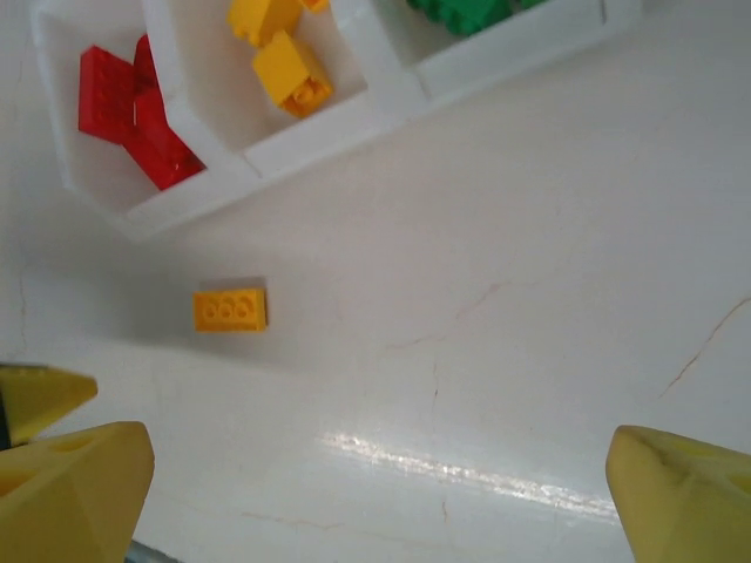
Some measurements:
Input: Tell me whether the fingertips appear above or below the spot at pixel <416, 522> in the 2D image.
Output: above
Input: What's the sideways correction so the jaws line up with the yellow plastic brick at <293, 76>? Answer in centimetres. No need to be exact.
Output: left 5 cm
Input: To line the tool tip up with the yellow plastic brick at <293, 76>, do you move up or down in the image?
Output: up
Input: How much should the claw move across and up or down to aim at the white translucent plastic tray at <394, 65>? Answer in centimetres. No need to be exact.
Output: right 1 cm; up 7 cm
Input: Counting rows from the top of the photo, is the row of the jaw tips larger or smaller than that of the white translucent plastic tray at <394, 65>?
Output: larger
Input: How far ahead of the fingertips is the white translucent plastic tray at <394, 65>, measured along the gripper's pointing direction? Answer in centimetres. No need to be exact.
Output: 19 cm
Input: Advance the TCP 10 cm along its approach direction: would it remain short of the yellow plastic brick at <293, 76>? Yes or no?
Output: yes
